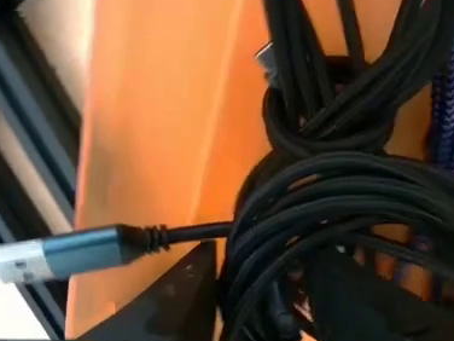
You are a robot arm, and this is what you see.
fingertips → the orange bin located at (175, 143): 5.5 cm
